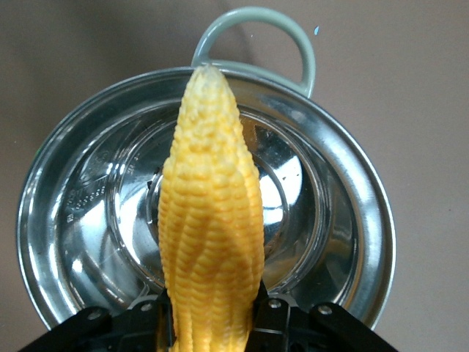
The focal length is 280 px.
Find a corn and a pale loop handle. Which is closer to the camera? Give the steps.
Corn: at (211, 213), depth ≈ 10.3 cm
Pale loop handle: at (257, 37), depth ≈ 27.2 cm
Depths: 10.3 < 27.2
Closer: corn
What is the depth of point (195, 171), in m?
0.10
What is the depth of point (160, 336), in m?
0.10
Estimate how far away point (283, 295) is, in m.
0.13
